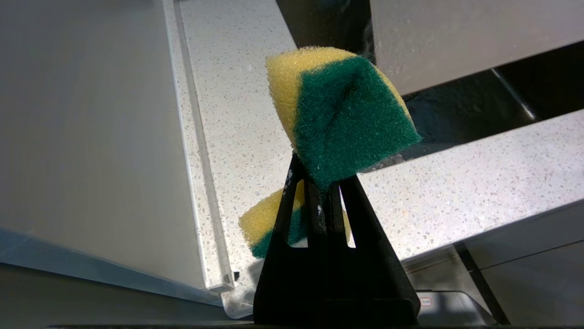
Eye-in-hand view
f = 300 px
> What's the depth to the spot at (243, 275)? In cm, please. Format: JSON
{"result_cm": 28.2}
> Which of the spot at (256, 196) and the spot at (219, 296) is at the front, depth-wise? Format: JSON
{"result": "spot at (219, 296)"}
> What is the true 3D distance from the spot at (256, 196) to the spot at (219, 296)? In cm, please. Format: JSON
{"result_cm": 10.5}
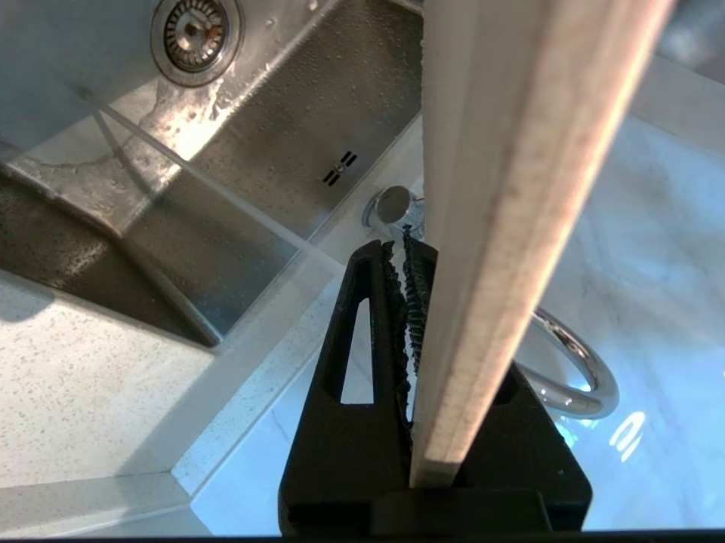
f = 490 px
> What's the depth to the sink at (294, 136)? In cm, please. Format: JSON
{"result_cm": 59.8}
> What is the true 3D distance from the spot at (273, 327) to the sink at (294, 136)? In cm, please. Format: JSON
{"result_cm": 23.5}
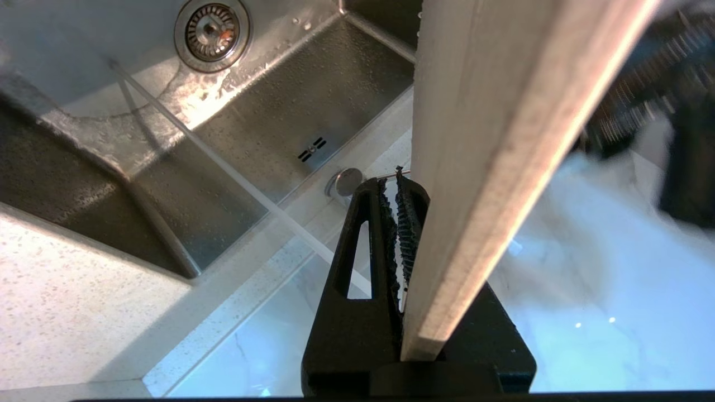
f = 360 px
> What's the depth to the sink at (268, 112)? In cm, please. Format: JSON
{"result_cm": 58.0}
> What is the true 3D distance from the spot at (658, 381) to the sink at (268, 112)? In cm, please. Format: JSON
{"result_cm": 68.6}
